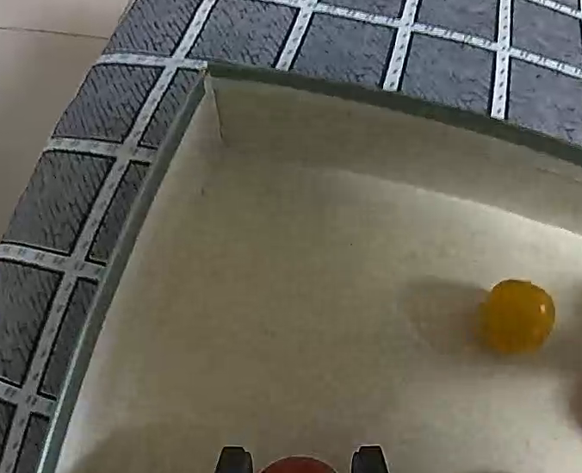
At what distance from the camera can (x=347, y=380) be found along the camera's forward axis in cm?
13.4

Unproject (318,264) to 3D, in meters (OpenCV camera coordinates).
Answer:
(0.008, 0.008, 0.149)

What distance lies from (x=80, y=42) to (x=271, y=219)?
0.993m

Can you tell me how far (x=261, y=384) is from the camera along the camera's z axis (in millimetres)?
134

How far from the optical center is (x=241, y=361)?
137 mm

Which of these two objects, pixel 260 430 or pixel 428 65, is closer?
pixel 260 430

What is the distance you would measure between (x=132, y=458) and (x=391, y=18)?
0.591 feet

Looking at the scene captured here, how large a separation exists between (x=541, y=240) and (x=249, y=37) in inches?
4.97

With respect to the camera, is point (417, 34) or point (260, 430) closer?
point (260, 430)

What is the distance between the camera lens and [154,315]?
14.2 centimetres

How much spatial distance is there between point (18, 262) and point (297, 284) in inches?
3.55

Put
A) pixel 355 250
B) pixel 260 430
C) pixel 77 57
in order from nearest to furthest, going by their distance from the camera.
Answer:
pixel 260 430
pixel 355 250
pixel 77 57

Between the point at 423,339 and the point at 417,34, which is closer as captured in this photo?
the point at 423,339

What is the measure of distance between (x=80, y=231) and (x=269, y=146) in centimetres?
6.5

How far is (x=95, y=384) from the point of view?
0.118 m

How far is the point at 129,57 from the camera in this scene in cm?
19.1

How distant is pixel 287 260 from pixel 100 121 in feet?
0.285

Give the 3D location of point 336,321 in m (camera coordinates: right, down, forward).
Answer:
(0.012, 0.023, 0.141)

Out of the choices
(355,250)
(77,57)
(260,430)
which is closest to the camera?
(260,430)

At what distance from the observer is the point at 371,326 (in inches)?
5.52

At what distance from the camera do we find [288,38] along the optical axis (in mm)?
192

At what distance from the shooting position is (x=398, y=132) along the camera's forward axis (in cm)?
14.4

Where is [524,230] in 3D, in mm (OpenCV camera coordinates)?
(71, -4, 152)
